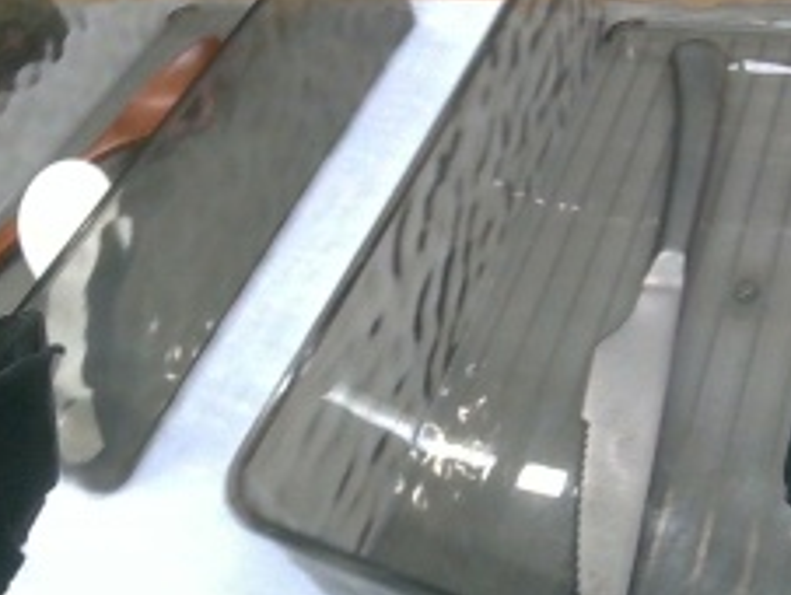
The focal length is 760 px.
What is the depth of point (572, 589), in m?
0.187
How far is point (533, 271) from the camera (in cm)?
24.7
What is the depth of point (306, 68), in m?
0.285
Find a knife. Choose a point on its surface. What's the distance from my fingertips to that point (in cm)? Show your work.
Where the fingertips would meet: at (401, 344), depth ~ 11.2 cm
Knife: at (635, 351), depth ~ 22.0 cm
Forward = object depth - fingertip depth = 22.0 - 11.2 = 10.8 cm
Right of the fingertips ~ 7.7 cm
Down from the fingertips ~ 0.9 cm
Total distance = sqrt(forward**2 + right**2 + down**2) = sqrt(10.8**2 + 7.7**2 + 0.9**2) = 13.3 cm
